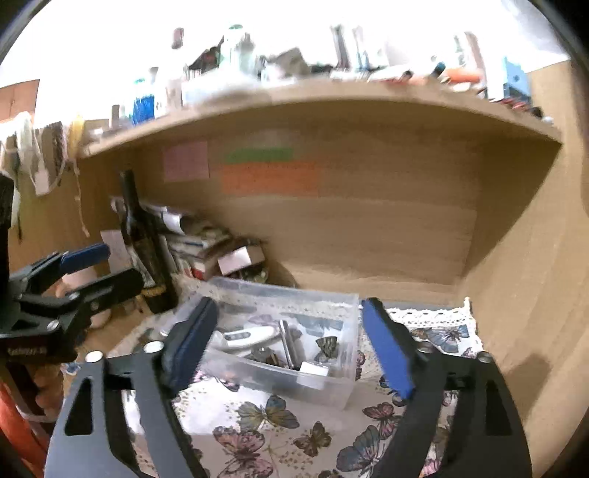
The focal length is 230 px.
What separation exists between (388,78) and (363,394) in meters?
0.355

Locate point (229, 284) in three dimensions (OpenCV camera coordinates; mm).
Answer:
(-107, 74, 400)

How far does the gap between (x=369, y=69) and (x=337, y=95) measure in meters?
0.208

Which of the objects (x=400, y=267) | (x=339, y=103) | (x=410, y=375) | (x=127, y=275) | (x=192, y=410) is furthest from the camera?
(x=400, y=267)

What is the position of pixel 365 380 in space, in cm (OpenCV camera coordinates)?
(10.7, 19.2, 26.4)

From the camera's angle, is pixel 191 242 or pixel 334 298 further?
pixel 191 242

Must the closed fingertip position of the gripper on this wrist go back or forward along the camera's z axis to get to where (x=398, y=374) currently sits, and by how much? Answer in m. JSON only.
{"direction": "back", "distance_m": 0.060}

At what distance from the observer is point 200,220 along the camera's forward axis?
494 mm

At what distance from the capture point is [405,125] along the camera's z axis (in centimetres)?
29.1

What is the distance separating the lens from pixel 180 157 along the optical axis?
1.522ft

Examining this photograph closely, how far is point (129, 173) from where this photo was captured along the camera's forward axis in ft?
1.046

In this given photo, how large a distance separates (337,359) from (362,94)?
13.23 inches

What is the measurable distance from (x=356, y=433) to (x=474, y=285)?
32.0 cm

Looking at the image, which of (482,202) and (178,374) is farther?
(482,202)

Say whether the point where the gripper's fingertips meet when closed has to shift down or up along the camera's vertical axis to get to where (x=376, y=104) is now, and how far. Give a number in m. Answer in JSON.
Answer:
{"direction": "up", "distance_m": 0.164}

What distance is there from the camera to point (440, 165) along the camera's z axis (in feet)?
1.032

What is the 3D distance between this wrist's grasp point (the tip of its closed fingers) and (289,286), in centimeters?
38.2

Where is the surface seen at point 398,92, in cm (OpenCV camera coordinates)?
(8.8, -12.1, 13.6)

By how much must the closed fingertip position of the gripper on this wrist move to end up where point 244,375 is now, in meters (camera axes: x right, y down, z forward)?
(-0.056, 0.128, 0.116)

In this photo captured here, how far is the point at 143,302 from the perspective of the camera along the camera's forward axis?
0.434m

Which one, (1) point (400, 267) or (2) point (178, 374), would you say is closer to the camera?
(2) point (178, 374)

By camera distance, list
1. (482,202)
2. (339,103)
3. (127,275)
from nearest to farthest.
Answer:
(127,275) → (339,103) → (482,202)

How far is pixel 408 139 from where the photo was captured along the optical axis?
318 millimetres

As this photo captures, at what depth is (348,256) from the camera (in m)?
0.440

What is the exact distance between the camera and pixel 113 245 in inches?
16.07

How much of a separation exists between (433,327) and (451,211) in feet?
0.698

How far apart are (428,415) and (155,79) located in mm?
446
